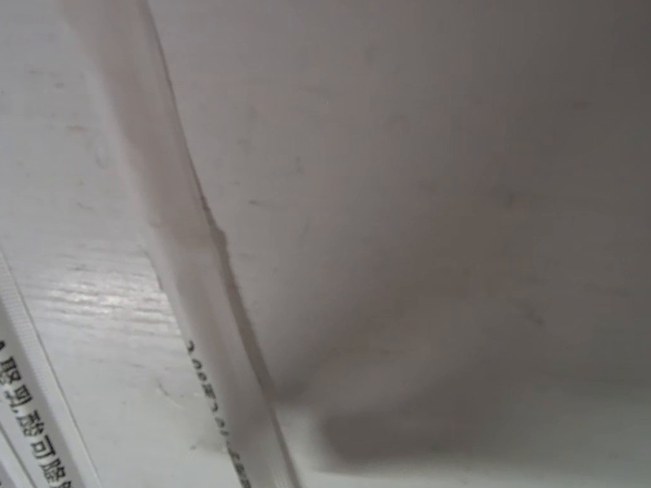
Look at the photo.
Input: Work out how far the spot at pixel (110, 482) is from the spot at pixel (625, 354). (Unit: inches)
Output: 5 inches
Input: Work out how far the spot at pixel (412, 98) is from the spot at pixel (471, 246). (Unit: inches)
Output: 1 inch
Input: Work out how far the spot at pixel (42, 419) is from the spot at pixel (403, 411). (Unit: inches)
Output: 4 inches
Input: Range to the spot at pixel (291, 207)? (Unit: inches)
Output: 3 inches
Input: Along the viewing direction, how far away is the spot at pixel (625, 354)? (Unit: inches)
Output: 4 inches
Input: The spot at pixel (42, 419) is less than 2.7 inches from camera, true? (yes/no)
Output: No
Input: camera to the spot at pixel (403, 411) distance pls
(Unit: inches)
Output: 4 inches
